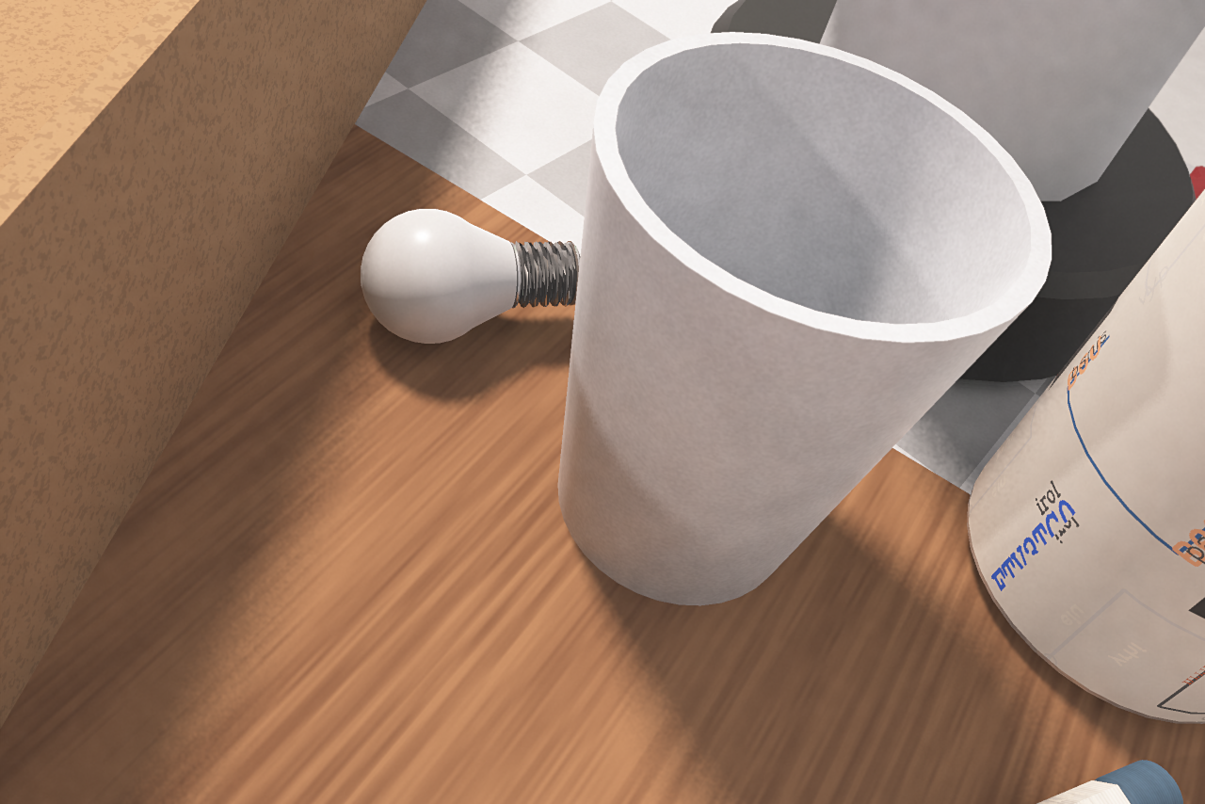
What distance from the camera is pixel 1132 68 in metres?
0.220

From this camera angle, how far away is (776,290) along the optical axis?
0.201 meters

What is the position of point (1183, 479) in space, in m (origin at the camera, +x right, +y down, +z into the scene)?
(0.089, 0.012, 0.166)

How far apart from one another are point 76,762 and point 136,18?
19.1cm

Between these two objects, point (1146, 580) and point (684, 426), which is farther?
point (1146, 580)

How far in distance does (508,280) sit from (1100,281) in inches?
5.01

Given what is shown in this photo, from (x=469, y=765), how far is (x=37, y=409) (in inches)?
3.24

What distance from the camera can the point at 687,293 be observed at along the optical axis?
135 millimetres

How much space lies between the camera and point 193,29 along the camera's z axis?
0.522 feet

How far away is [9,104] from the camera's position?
0.241m

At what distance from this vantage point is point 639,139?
0.551 ft

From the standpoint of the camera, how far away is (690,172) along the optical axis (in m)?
0.183

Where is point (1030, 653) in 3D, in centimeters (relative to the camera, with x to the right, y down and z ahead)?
(8.2, 4.8, 20.7)

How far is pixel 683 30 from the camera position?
0.330m

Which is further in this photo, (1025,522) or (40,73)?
(40,73)

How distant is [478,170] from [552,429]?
0.267 feet

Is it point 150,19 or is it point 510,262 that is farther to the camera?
point 510,262
